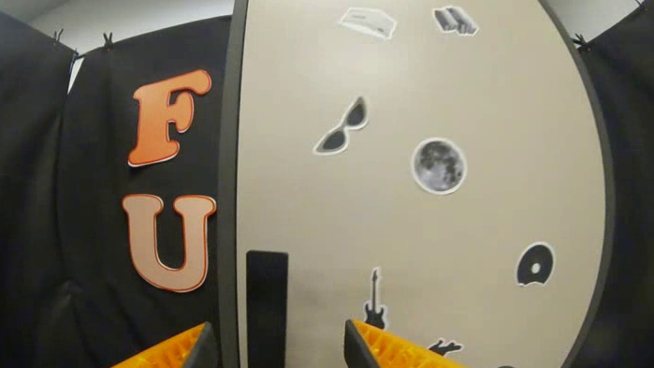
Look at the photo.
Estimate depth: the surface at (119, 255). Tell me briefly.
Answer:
Looks like 80.3 cm.
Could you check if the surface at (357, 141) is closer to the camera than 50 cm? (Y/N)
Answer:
Y
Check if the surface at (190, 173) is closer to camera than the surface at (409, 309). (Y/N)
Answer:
N
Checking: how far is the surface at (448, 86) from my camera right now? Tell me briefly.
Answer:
Around 26.1 cm.
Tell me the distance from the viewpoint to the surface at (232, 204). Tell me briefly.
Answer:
Looks like 28.3 cm.
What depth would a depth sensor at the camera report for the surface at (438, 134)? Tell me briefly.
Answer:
25.9 cm from the camera.
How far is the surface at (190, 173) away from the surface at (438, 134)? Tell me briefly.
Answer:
Straight line: 79.0 cm.
